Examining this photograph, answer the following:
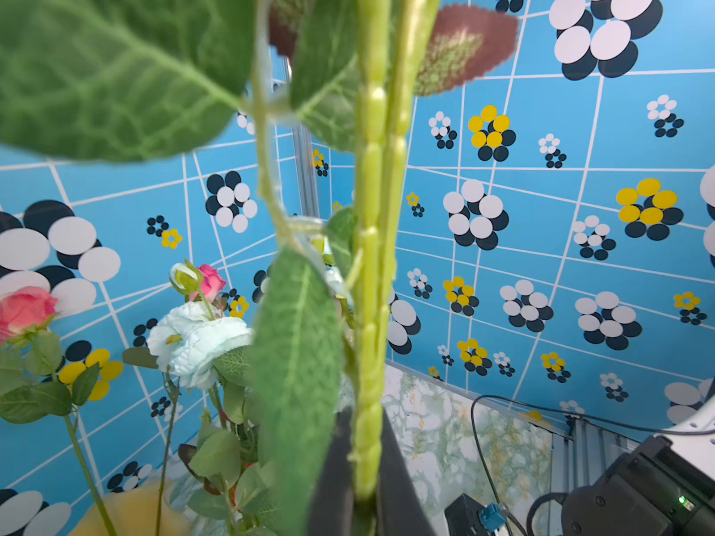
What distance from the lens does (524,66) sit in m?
0.50

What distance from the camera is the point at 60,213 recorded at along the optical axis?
1.441 ft

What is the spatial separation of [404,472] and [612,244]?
652mm

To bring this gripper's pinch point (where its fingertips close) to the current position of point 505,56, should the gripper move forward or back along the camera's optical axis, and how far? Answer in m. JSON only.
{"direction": "back", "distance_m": 0.021}

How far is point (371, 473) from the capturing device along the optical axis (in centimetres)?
6.9

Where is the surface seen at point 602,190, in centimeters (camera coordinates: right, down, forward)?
(42.3, -12.5, 51.3)

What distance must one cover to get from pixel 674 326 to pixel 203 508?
2.451 feet

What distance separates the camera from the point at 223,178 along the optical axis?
649 millimetres

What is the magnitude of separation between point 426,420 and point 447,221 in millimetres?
443

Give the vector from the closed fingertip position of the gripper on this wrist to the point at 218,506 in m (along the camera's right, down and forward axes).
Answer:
(-0.113, 0.135, 0.155)

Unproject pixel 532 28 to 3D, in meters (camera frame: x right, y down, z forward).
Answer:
(0.286, -0.367, 0.472)

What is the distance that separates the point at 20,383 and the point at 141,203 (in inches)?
11.18

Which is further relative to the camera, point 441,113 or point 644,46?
point 441,113

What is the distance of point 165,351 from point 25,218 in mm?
312

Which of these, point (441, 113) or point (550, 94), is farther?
point (441, 113)

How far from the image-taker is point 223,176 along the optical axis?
0.65m

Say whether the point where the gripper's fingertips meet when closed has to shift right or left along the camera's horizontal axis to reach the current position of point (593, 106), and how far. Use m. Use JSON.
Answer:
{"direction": "right", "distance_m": 0.380}

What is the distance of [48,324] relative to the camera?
1.370ft

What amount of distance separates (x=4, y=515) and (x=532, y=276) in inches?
38.46

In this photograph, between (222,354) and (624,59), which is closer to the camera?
(222,354)

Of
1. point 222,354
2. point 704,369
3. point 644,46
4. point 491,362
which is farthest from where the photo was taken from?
point 491,362

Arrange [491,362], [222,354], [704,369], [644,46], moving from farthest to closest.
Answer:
[491,362] → [704,369] → [644,46] → [222,354]

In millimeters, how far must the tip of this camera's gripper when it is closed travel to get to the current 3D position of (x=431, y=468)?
652

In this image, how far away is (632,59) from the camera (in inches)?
16.73

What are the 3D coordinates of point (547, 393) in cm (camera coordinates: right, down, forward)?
(44.9, 27.7, 72.6)

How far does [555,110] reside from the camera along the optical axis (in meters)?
0.50

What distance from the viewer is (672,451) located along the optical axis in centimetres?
27.0
